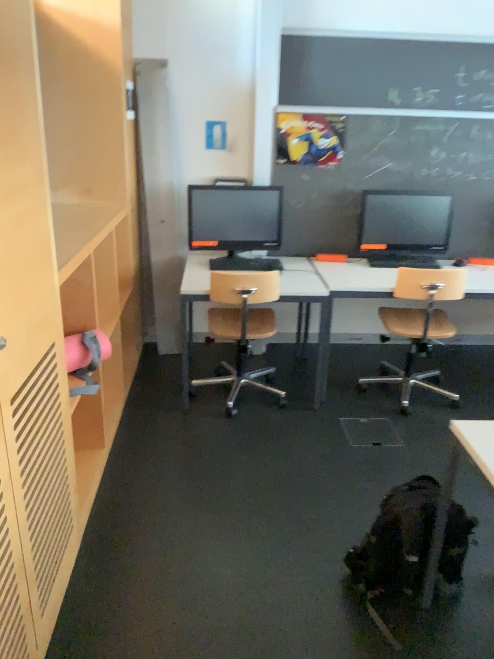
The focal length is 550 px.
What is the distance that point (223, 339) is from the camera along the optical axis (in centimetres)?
324

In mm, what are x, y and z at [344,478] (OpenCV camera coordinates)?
(468, 741, 2602)

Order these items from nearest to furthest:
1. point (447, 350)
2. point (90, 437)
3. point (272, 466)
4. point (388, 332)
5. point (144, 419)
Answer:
point (90, 437)
point (272, 466)
point (144, 419)
point (388, 332)
point (447, 350)

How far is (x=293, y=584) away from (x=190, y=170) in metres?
2.71

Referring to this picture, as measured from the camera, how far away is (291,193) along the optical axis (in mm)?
3594

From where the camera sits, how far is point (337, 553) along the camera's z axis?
2.13 metres

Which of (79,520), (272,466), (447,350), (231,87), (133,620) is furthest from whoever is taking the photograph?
(447,350)

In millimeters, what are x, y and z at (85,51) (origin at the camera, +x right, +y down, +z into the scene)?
(-880, -1478, 3002)

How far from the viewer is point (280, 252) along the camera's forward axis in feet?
12.1

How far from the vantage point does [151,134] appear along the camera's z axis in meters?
3.64

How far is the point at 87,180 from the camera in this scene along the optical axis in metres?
3.23

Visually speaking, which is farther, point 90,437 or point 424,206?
point 424,206

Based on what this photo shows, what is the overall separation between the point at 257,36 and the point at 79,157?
1.28 m

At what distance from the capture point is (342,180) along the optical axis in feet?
11.7

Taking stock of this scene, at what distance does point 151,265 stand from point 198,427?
138 centimetres

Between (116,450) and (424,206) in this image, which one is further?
(424,206)

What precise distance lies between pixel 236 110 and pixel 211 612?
2.96 m

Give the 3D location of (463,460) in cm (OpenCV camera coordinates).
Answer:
(76, 49, 193)

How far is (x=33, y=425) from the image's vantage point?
158 centimetres

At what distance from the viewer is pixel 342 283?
318 cm

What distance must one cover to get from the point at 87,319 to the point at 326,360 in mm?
1798

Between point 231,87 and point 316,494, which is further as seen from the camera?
point 231,87

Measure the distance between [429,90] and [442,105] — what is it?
0.42ft
